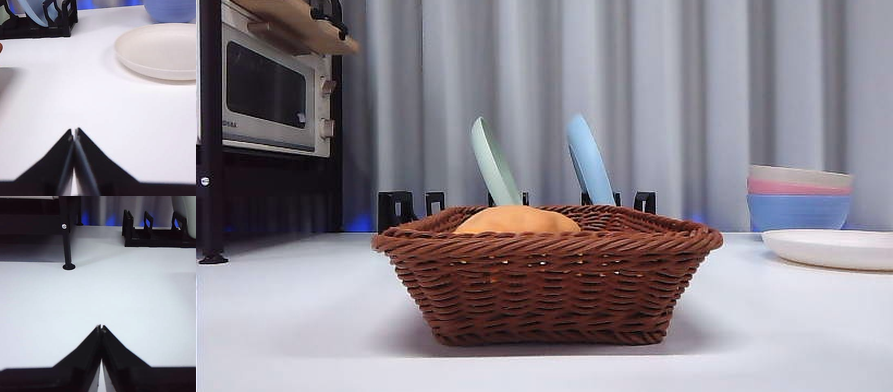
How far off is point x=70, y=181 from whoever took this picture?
11.4 centimetres
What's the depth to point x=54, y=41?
54.9 centimetres
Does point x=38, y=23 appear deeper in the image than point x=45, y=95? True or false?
True
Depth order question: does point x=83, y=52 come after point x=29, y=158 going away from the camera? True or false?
True
